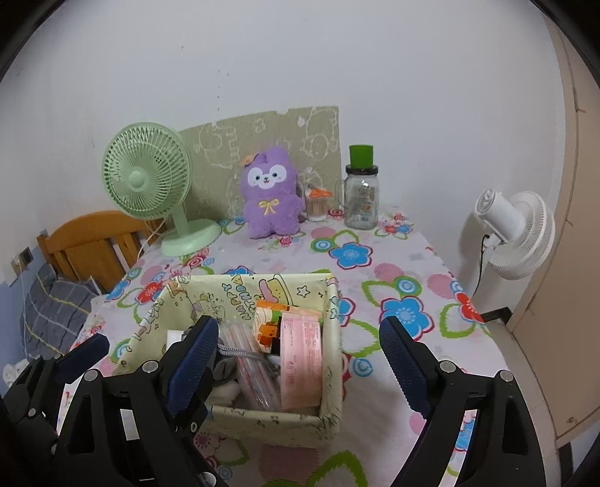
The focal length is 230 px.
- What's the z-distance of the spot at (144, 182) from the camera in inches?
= 14.5
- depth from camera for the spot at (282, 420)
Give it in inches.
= 4.7
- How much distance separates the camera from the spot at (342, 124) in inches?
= 20.5
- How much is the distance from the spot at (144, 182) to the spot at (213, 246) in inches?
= 9.0
